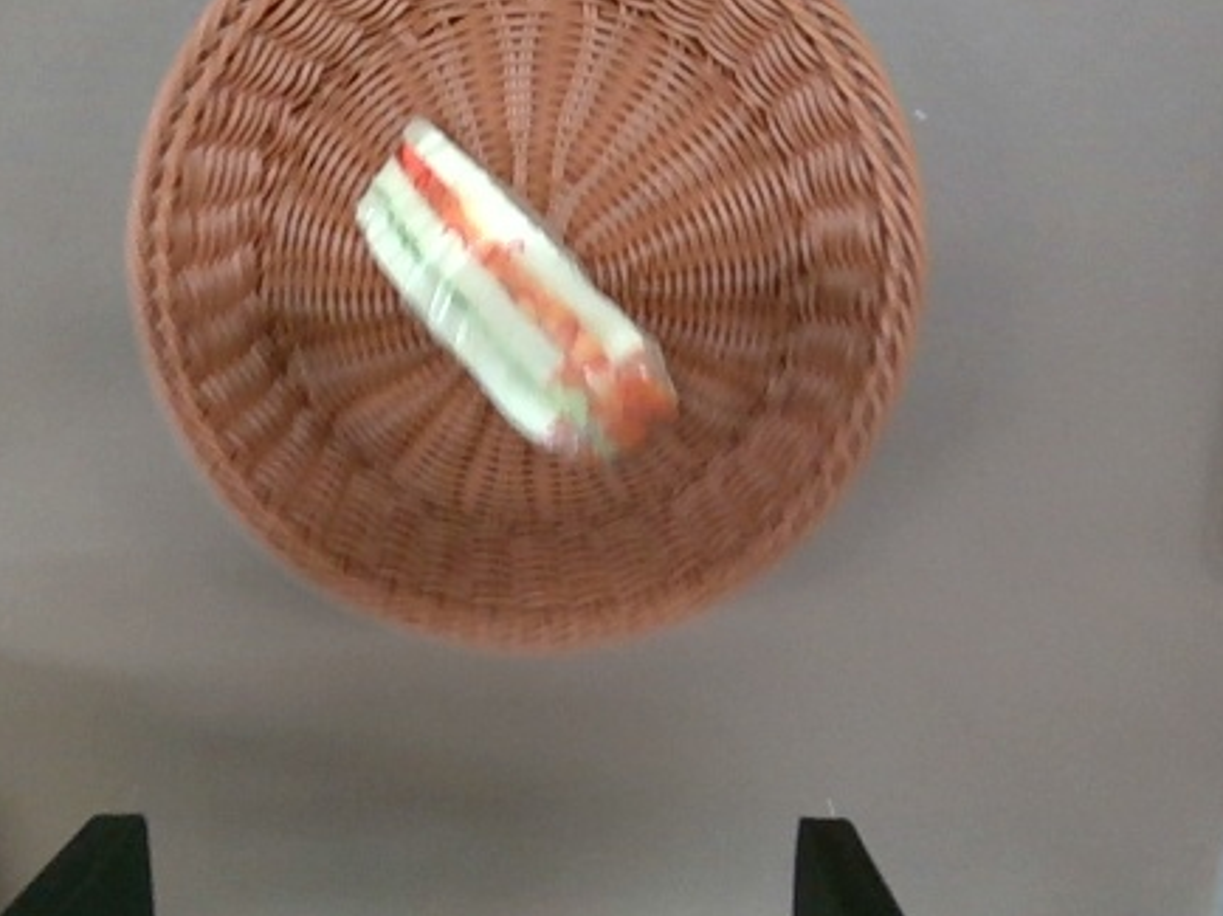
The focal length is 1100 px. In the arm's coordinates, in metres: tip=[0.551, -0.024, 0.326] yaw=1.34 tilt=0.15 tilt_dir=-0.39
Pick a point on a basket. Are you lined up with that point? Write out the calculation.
Basket: pixel (615, 38)
Where the gripper would land: (546, 375)
Error right in the picture ≈ 0.029 m
Error up in the picture ≈ 0.134 m
Picture right, in the arm's axes = (cos(yaw), sin(yaw)) = (cos(1.34), sin(1.34)) = (0.229, 0.973)
Picture up, in the arm's axes = (-sin(yaw), cos(yaw)) = (-0.973, 0.229)
Move = error right × picture right + error up × picture up = 0.029 × (0.229, 0.973) + 0.134 × (-0.973, 0.229) = (-0.124, 0.059) m
Target = tip + move = (0.551, -0.024) + (-0.124, 0.059) = (0.427, 0.035) m
Length of the move = √((-0.124)² + 0.059²) = 0.137 m
Lined up (within 0.02 m)? 0.137 ≥ 0.02, so no
